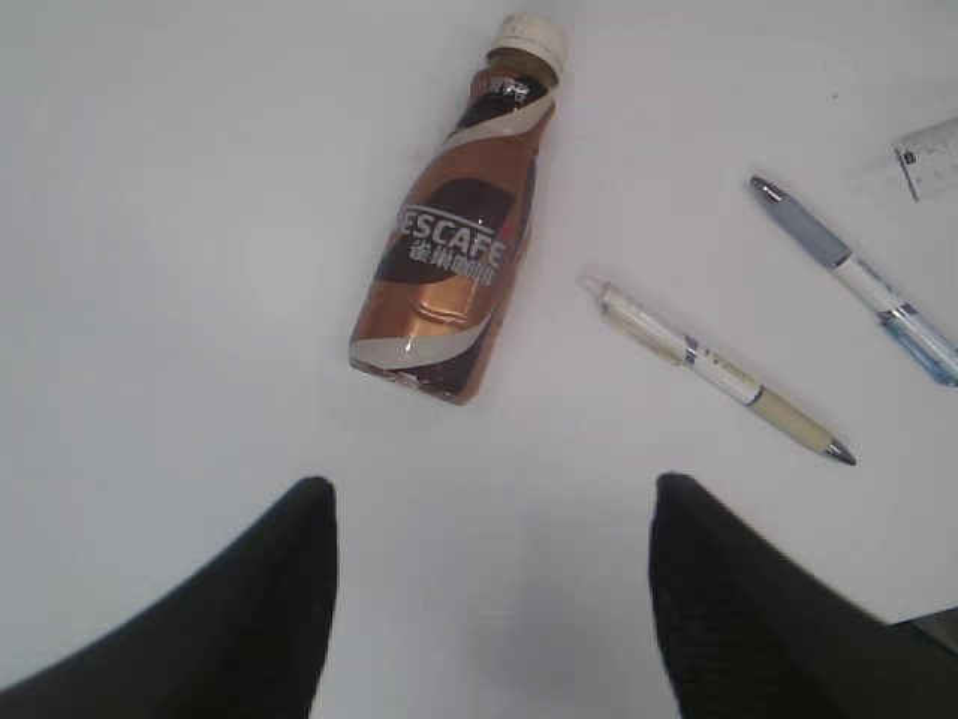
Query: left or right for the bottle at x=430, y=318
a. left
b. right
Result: a.
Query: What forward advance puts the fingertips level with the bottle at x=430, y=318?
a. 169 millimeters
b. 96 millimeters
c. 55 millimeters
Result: a.
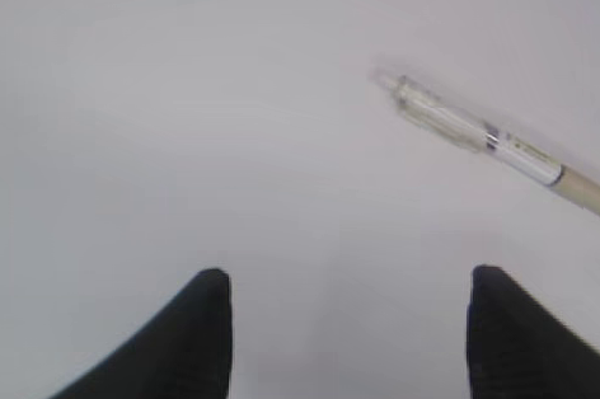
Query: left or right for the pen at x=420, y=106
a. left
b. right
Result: b.
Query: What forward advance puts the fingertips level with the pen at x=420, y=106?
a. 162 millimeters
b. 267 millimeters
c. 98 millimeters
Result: a.
